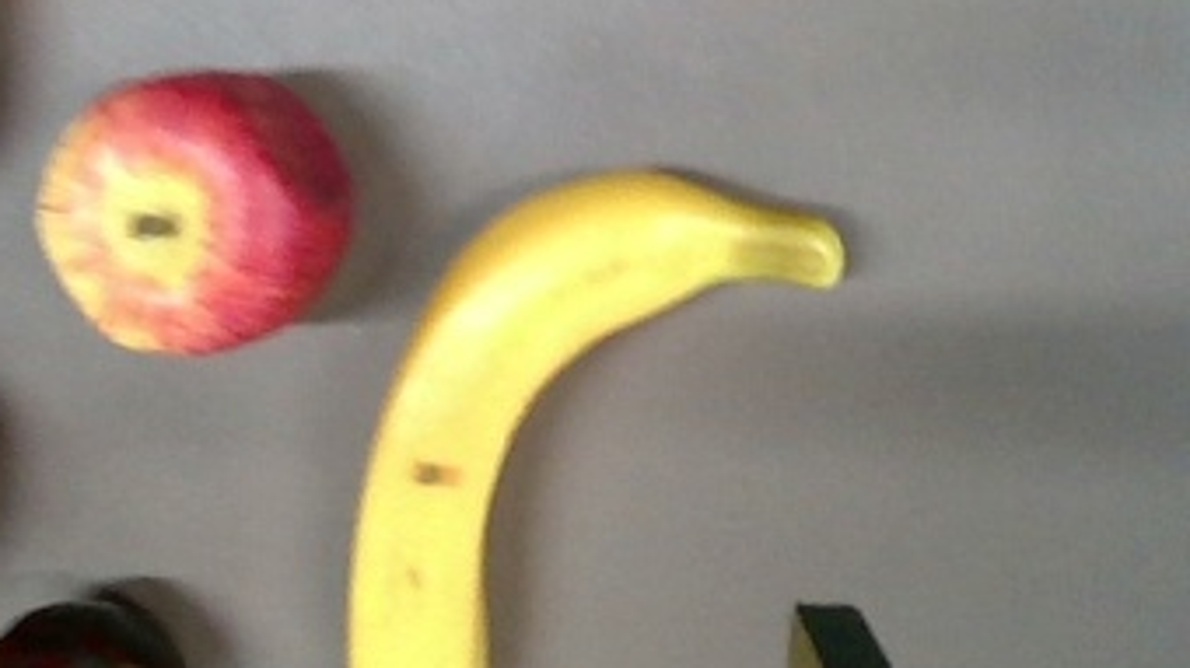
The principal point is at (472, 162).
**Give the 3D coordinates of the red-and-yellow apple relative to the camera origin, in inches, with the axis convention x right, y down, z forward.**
(-2.5, 0.4, 12.1)

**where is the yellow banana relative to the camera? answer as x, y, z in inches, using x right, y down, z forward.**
(-0.2, 2.4, 12.8)

